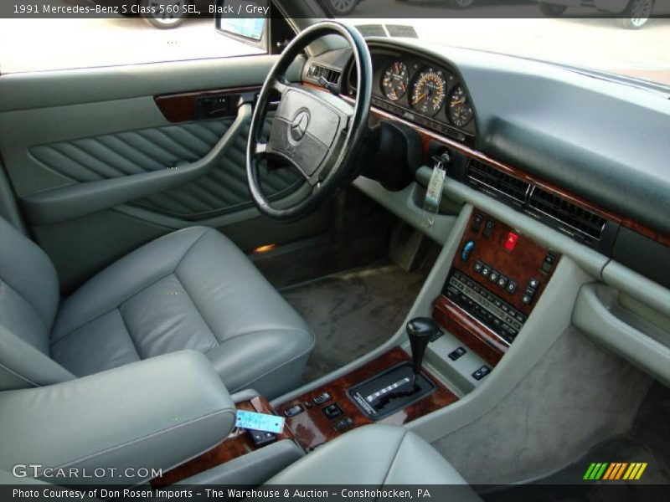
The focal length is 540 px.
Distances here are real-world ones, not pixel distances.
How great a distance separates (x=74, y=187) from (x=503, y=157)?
140 cm

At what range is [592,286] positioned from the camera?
4.16 ft

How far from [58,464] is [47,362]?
250 mm

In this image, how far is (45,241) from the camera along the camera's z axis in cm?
184

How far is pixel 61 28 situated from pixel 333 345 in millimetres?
1649

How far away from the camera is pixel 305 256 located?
7.89 ft

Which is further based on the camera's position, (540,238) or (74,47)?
(74,47)

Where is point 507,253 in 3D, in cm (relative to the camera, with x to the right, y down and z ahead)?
(46, 1, 144)

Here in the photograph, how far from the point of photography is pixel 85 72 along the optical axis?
5.90ft

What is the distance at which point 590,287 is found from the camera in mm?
1266

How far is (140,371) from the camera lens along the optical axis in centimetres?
90

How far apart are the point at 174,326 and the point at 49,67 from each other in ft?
3.43

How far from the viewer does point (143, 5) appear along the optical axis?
7.79 feet

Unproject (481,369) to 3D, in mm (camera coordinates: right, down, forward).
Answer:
(402, 326, 1491)

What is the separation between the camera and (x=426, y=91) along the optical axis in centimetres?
168

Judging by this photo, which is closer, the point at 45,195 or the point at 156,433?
the point at 156,433

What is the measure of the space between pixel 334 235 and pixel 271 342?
1.15 m

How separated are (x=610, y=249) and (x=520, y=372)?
0.39 m

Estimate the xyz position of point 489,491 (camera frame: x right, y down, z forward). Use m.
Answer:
(0.43, 0.67, 1.51)

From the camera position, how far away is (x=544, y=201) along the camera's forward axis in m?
1.33

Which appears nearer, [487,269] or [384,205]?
[487,269]

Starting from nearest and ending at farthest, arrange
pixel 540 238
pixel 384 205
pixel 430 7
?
1. pixel 540 238
2. pixel 384 205
3. pixel 430 7

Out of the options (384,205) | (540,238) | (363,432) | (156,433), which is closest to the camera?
(156,433)
